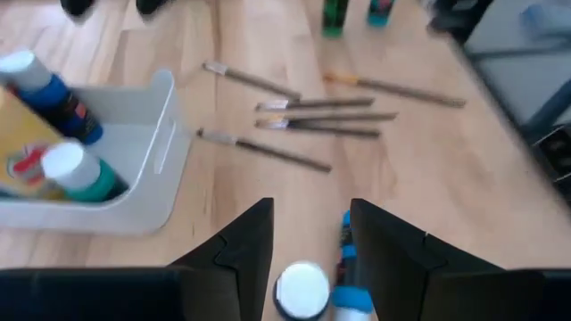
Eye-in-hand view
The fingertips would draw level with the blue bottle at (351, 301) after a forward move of 6.3 cm.
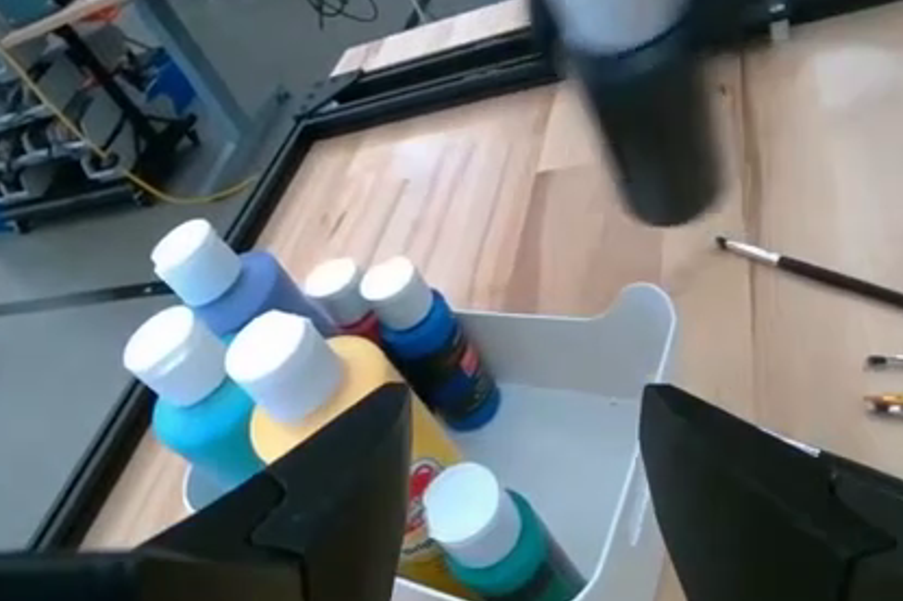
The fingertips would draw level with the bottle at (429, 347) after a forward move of 19.7 cm.
